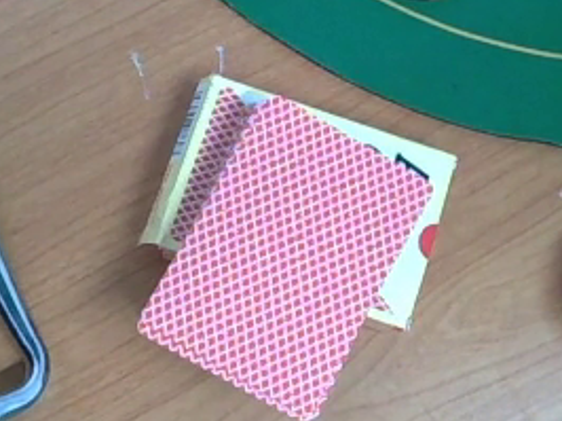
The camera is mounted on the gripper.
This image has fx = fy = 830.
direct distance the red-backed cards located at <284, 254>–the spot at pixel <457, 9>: 129 millimeters
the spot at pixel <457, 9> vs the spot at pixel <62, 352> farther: The spot at pixel <457, 9>
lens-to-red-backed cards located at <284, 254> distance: 271 millimeters
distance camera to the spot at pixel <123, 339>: 291 millimeters
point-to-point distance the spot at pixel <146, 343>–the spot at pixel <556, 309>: 152 millimeters
